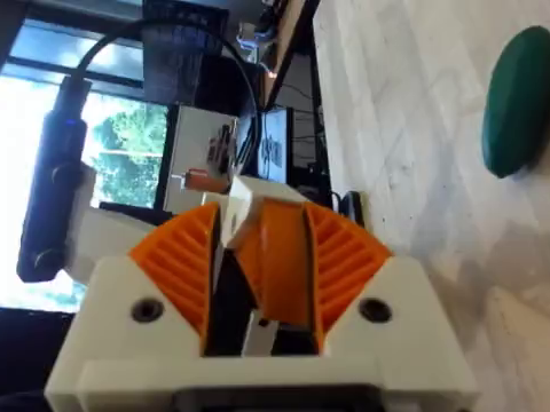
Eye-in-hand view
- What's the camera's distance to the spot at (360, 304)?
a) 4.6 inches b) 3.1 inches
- a
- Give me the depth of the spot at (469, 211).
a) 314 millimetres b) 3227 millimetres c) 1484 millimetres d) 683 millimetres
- a
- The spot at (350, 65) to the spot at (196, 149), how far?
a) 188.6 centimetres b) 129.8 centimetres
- a
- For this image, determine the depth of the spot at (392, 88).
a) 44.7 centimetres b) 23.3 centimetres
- a
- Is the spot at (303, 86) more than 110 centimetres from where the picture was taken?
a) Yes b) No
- a
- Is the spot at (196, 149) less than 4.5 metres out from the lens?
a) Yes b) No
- a
